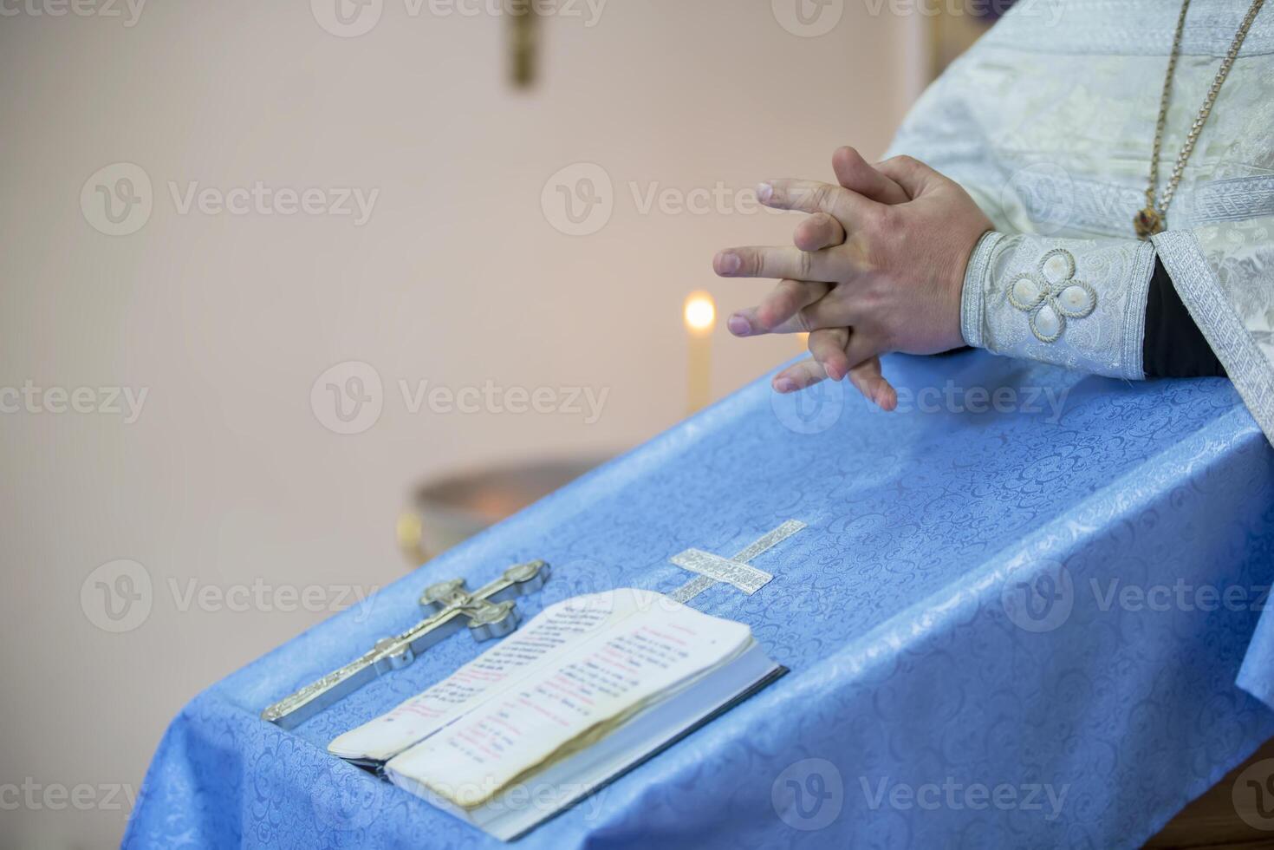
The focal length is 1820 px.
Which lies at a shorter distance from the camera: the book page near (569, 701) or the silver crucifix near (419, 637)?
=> The book page is closer.
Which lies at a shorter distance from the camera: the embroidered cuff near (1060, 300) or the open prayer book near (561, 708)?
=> The open prayer book is closer.
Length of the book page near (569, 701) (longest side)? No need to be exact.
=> Around 20 centimetres long.
